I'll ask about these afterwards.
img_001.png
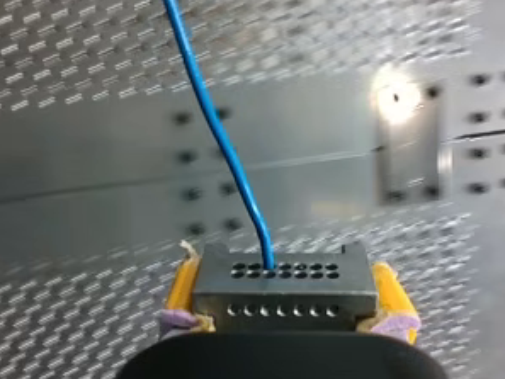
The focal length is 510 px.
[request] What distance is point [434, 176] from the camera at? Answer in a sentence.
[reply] From the viewpoint of this photo, point [434, 176] is 16.6 inches away.
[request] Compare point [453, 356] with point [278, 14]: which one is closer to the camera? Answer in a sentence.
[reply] Comparing how far point [453, 356] and point [278, 14] are from the camera, the nearer is point [278, 14].
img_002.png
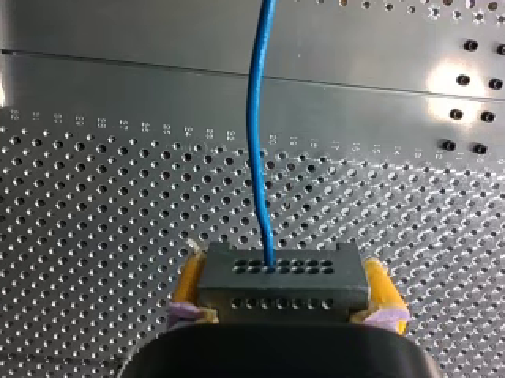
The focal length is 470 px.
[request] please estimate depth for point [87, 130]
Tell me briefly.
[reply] Point [87, 130] lies at roughly 17.9 inches from the camera.
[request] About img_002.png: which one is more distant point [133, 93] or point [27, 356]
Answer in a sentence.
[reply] Given point [133, 93] and point [27, 356], the farther one from the lens is point [27, 356].
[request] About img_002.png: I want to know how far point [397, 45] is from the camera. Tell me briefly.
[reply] The range from the camera to point [397, 45] is 16.6 inches.
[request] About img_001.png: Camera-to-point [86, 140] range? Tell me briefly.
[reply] Point [86, 140] is at a depth of 16.0 inches.
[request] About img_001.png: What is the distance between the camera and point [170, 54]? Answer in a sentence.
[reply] From the look of it, point [170, 54] is 15.6 inches from the camera.
